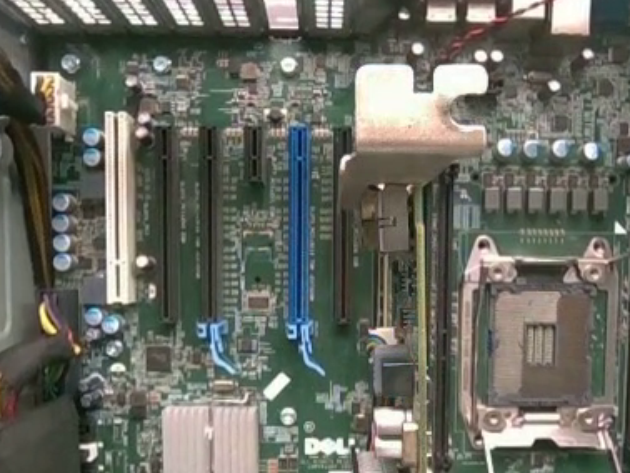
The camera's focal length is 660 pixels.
Can you estimate how far the silver-framed open CPU socket at (x=537, y=340) is from the point at (x=240, y=109), in cm? Roughly is fine. Digits only. 18
Say how far the point at (x=185, y=64) is from the point at (x=307, y=112). Use cm. Roughly is fine. Digits only. 6
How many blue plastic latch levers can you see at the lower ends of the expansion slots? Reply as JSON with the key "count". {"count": 2}
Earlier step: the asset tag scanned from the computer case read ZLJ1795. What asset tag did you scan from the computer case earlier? The asset tag scanned from the case was ZLJ1795.
Find the distance between the silver-framed open CPU socket at (x=537, y=340) and the camera. Use cm. Roughly is fine. Digits only. 31
What's the distance from my viewpoint to the point at (x=307, y=112), in cm? Roughly is fine. Digits only. 32
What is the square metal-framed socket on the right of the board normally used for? Holding a computer's processor
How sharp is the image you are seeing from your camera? Slightly soft, with fine details blurred
